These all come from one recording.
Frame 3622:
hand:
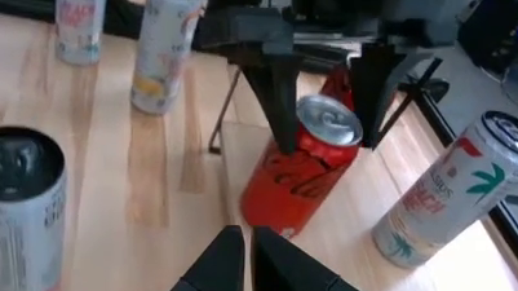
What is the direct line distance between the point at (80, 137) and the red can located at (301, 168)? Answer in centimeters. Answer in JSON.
{"estimate_cm": 25.9}
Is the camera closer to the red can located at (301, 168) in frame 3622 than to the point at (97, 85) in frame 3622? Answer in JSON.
{"estimate": true}
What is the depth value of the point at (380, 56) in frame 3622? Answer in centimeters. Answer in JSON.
{"estimate_cm": 32.7}
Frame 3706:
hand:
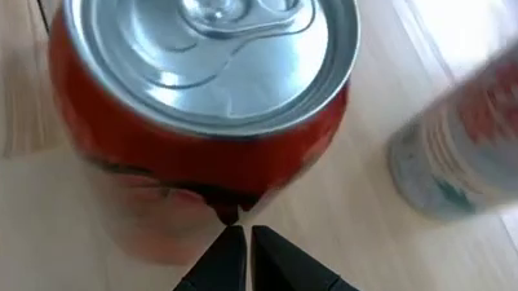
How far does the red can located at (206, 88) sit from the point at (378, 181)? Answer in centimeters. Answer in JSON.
{"estimate_cm": 15.2}
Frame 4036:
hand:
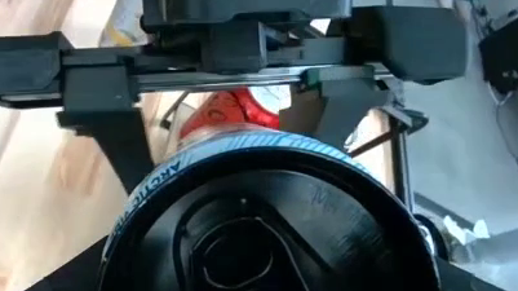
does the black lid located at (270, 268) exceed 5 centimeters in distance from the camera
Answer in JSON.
{"estimate": true}
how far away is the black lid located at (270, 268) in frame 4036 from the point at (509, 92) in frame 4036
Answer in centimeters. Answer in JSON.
{"estimate_cm": 384.3}
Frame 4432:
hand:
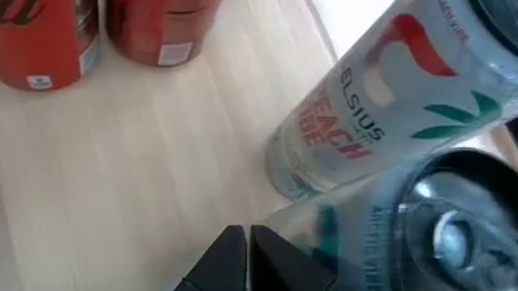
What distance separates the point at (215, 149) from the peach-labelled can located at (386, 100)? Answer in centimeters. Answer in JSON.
{"estimate_cm": 12.0}
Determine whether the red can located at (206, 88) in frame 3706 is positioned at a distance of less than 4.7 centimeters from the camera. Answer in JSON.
{"estimate": false}
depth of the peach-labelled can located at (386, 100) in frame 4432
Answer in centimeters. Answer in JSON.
{"estimate_cm": 15.2}
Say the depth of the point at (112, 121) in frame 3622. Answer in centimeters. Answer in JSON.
{"estimate_cm": 48.1}
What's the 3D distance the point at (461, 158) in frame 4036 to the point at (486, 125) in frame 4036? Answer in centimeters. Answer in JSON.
{"estimate_cm": 54.0}
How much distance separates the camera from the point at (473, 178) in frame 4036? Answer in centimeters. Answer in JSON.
{"estimate_cm": 263.0}
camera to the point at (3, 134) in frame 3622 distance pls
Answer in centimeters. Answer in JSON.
{"estimate_cm": 22.0}
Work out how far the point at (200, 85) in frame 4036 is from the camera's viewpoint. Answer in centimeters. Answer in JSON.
{"estimate_cm": 16.8}
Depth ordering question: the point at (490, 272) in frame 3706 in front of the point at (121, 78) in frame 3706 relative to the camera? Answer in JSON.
{"estimate": false}
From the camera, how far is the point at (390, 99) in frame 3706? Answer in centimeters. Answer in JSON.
{"estimate_cm": 23.9}
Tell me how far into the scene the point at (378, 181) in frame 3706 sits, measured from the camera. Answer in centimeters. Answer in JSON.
{"estimate_cm": 21.7}
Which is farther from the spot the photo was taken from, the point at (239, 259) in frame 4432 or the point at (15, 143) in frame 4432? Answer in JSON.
{"estimate": "point at (15, 143) in frame 4432"}
